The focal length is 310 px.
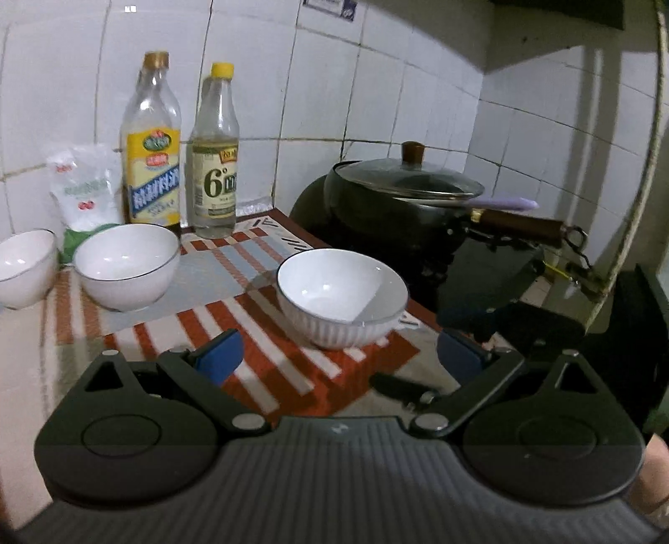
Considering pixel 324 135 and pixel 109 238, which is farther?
pixel 324 135

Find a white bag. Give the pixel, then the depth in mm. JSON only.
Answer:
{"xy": [83, 188], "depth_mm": 293}

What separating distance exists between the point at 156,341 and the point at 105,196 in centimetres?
21.1

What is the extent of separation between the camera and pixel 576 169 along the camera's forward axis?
2.320 feet

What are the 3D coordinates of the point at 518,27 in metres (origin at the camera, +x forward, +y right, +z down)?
(0.681, 0.600, -0.762)

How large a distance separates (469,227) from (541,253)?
0.51 m

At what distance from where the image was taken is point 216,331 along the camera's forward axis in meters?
0.27

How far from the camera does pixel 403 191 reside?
406 mm

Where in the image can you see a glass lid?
(411, 177)

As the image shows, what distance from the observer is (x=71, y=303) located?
0.801 ft

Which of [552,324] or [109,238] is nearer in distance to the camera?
[552,324]

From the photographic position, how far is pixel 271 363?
0.831 ft

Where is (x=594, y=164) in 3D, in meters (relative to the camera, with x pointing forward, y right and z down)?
(0.656, 0.763, -0.278)

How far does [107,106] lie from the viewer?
11.23 inches

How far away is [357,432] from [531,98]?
1072 mm

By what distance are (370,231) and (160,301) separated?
0.29 metres

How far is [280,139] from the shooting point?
0.50 metres

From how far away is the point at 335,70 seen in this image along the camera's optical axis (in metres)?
0.50
